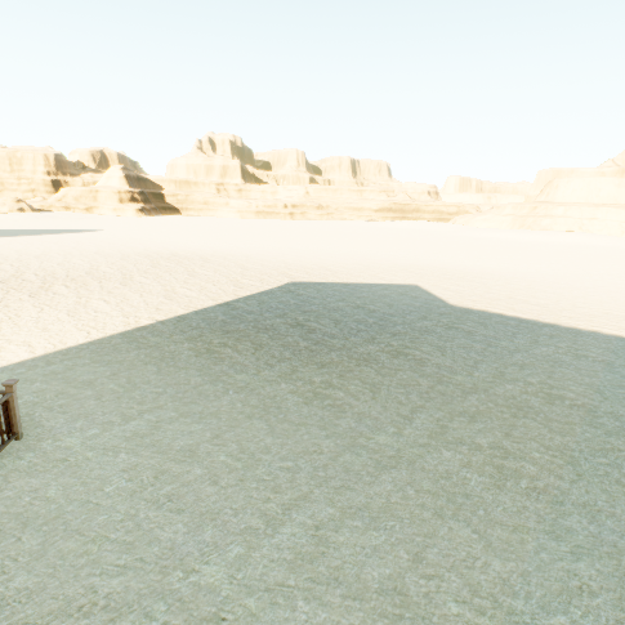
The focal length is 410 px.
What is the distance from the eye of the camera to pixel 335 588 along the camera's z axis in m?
4.35

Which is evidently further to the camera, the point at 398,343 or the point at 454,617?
the point at 398,343

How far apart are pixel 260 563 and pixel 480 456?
4.08 metres

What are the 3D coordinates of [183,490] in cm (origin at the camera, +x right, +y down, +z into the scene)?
(-181, 249, 567)

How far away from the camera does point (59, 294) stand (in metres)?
16.3

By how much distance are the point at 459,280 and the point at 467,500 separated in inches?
775

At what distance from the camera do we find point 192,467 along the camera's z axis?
618cm

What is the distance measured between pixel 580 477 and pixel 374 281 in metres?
16.4

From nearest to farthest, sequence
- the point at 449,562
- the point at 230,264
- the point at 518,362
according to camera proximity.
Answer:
the point at 449,562 → the point at 518,362 → the point at 230,264

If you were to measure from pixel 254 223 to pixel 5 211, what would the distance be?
38.2 metres

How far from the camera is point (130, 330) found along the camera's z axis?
12329mm

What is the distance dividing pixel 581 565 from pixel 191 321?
38.0 feet

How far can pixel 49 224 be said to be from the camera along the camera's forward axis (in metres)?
51.4

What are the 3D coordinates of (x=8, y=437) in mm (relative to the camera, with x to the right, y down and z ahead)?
(-4807, 1979, 6318)

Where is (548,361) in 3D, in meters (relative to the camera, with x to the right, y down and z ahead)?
(6.44, 1.36, 11.51)

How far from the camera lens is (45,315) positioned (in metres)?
13.5

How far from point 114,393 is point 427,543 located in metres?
6.50

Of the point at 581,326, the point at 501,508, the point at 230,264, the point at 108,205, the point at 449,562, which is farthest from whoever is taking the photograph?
the point at 108,205

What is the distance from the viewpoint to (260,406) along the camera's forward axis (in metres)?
8.14

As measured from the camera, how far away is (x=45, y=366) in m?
9.46

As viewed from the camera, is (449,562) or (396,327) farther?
(396,327)

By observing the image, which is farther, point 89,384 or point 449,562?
point 89,384

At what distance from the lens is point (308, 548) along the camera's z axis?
4.84m
